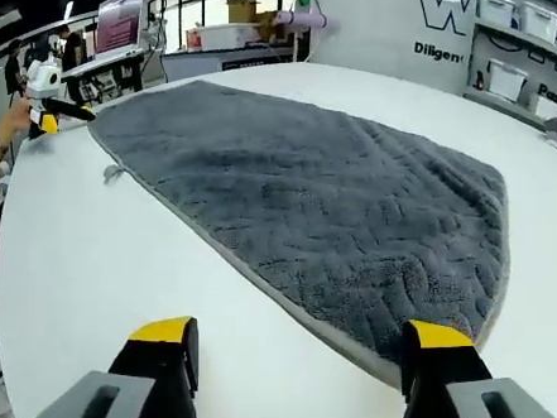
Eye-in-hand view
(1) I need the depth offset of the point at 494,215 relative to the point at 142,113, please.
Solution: About -25 cm
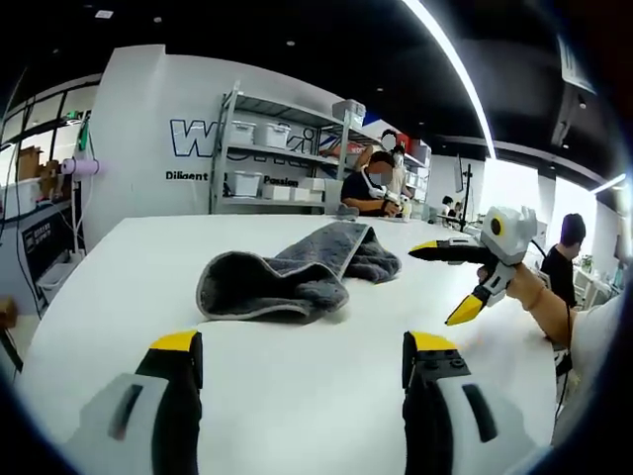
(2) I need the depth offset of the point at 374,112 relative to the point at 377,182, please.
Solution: About 243 cm
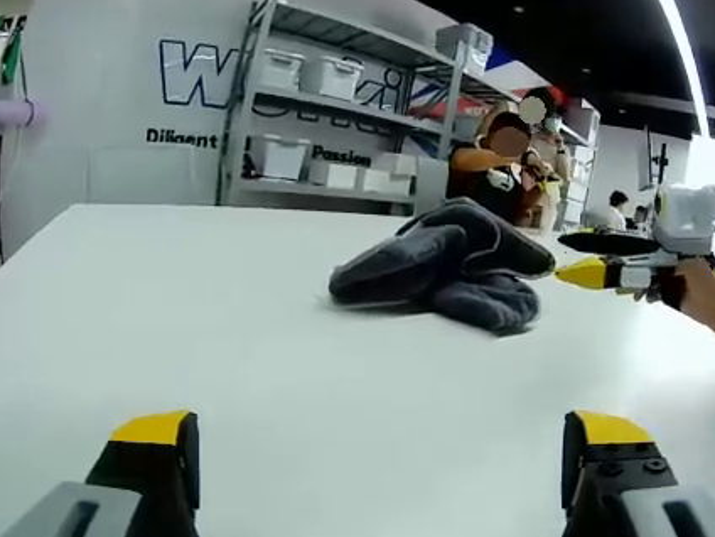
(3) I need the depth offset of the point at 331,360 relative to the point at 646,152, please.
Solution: About -126 cm
